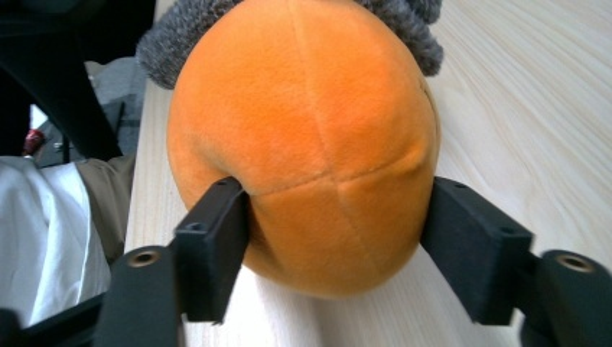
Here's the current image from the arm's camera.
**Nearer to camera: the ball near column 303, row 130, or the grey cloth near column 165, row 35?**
the ball

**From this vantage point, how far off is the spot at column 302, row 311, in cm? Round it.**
16 centimetres

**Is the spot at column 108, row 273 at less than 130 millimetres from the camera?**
no

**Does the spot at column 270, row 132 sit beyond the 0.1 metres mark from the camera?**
no

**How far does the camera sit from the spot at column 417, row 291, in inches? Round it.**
6 inches

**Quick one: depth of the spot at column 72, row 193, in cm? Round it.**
32 centimetres

